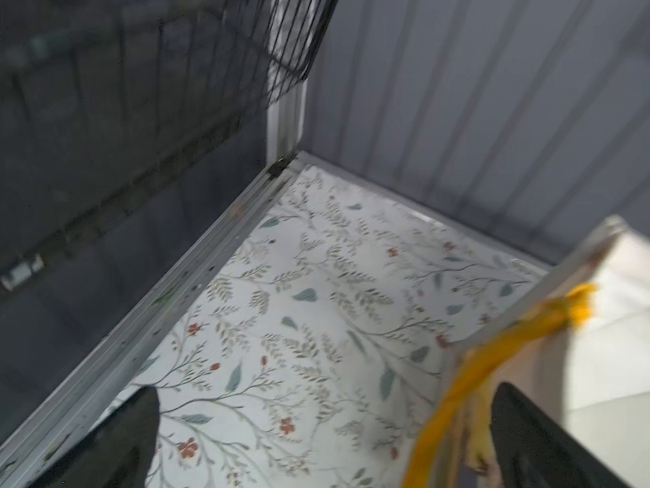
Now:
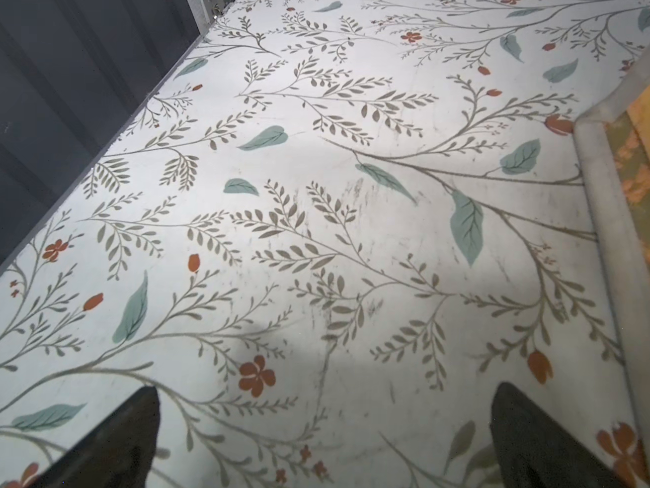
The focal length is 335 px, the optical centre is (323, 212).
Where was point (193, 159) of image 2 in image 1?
[267, 295]
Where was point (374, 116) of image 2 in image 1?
[361, 302]
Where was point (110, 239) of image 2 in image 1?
[222, 332]
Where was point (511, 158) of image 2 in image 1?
[416, 353]
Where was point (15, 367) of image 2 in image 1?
[179, 389]
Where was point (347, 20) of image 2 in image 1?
[362, 222]
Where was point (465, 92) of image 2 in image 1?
[407, 304]
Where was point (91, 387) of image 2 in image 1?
[215, 410]
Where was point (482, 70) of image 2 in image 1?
[419, 292]
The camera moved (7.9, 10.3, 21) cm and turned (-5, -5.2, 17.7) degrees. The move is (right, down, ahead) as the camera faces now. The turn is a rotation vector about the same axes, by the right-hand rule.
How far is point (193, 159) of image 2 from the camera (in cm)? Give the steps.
In image 1: (267, 295)
Lens distortion: small
Without the rotation = (267, 295) rotated by (5, 5.2, -17.7) degrees = (321, 273)
Disparity in x = 321 - 193 = 128 px
Pixels from centre = 321 - 323 = -2 px
Depth = (focal length * move right - pixels from centre * move ahead) / disparity = (335 * 7.9 - (-2) * 21) / 128 = (2646.5 - (-42)) / 128 = 2688.5 / 128 = 21.0 cm
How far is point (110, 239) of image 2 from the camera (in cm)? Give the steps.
In image 1: (222, 332)
Lens distortion: small, but non-square pixels can throw off triangulation
Estimated depth ~ 18.7 cm
